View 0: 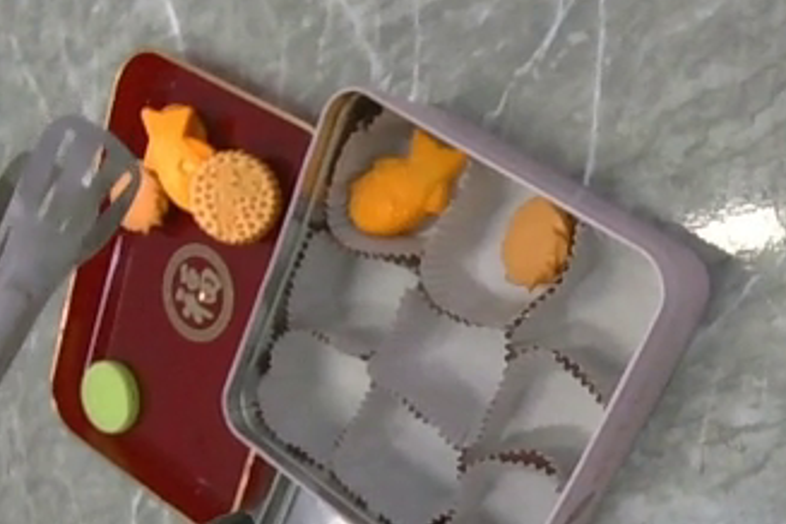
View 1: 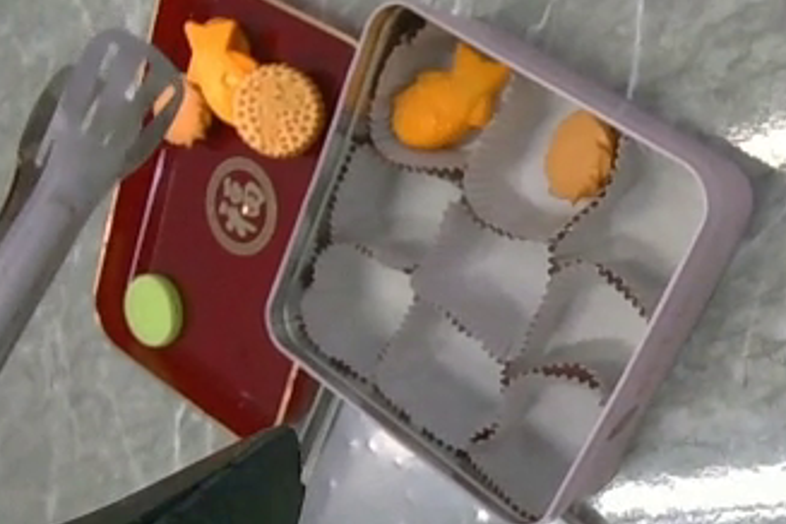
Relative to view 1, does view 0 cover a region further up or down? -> Up.
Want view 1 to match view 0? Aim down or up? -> Up.
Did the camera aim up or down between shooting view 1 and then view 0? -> Up.
